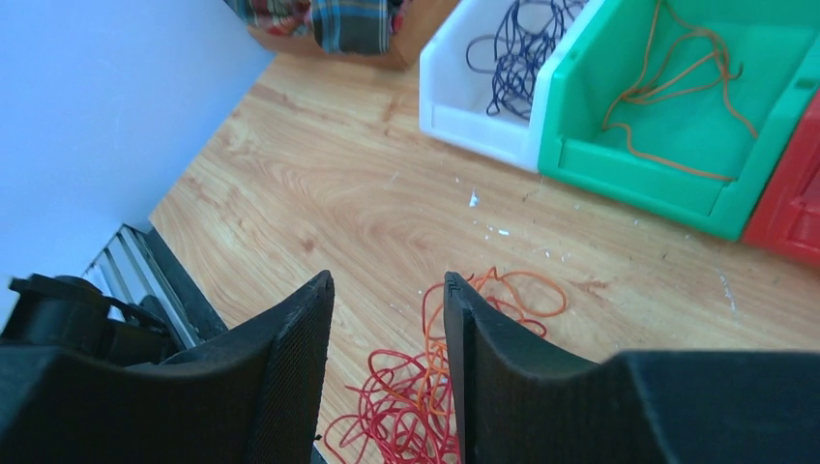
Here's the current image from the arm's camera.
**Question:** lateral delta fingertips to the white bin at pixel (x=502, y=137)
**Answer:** right 0.076 m

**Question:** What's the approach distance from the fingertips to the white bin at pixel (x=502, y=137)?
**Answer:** 0.167 m

